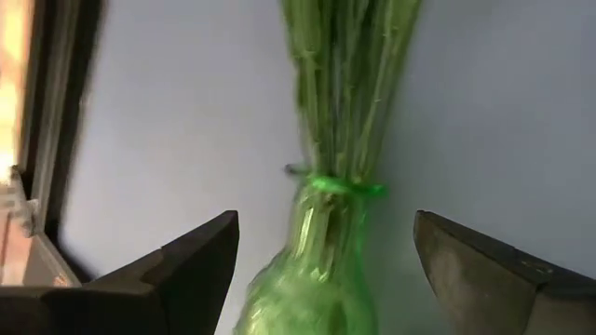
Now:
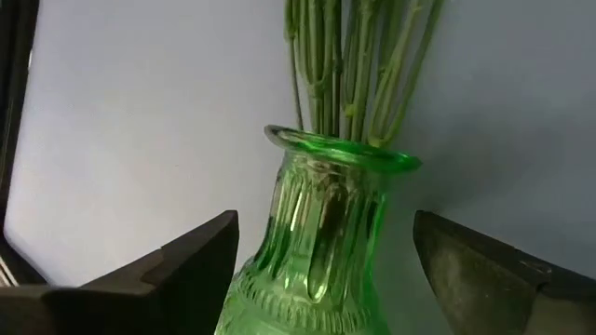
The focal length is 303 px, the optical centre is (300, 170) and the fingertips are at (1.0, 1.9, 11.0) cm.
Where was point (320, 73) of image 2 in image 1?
[321, 133]
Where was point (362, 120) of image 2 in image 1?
[350, 159]
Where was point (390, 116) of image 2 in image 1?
[369, 157]
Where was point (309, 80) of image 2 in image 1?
[314, 138]
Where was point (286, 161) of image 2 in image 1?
[299, 191]
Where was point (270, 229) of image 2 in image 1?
[290, 233]
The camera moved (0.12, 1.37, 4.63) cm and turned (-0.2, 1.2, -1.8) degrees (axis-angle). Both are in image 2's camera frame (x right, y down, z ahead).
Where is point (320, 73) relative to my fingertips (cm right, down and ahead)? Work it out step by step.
Match in image 1: (321, 133)
Lens distortion: small
Without the rotation = (321, 133) rotated by (0.2, -1.2, 1.8) degrees = (316, 133)
Shift in y = 133 - 73 = 60 px
Pixels from centre = 133 - 170 = -37 px
Depth = (focal length * move down - pixels from centre * move ahead) / shift = (303 * 1.37 - (-37) * 4.63) / 60 = (415.11 - (-171.31)) / 60 = 586.42 / 60 = 9.8 cm
Right of the camera = (x - centre x) * depth / focal length = (320 - 300) * 9.8 / 303 = 0.6 cm
Down from the camera = (y - centre y) * depth / focal length = (73 - 170) * 9.8 / 303 = -3.1 cm
Offset = (right, down, depth) - fingertips = (0.6, -3.1, 9.8) - (1.0, 1.9, 11.0) = (-0.4, -5.0, -1.2) cm
Between the fingers? no
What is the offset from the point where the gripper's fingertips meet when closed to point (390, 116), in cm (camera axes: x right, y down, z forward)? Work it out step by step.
Match in image 1: (369, 157)
Lens distortion: small
Without the rotation = (369, 157) rotated by (0.2, -1.2, 1.8) degrees = (363, 158)
Shift in y = 158 - 116 = 42 px
Pixels from centre = 158 - 170 = -12 px
Depth = (focal length * move down - pixels from centre * move ahead) / shift = (303 * 1.37 - (-12) * 4.63) / 42 = (415.11 - (-55.56)) / 42 = 470.67 / 42 = 11.2 cm
Right of the camera = (x - centre x) * depth / focal length = (390 - 300) * 11.2 / 303 = 3.3 cm
Down from the camera = (y - centre y) * depth / focal length = (116 - 170) * 11.2 / 303 = -2.0 cm
Offset = (right, down, depth) - fingertips = (3.3, -2.0, 11.2) - (1.0, 1.9, 11.0) = (2.3, -3.9, 0.2) cm
Between the fingers? no
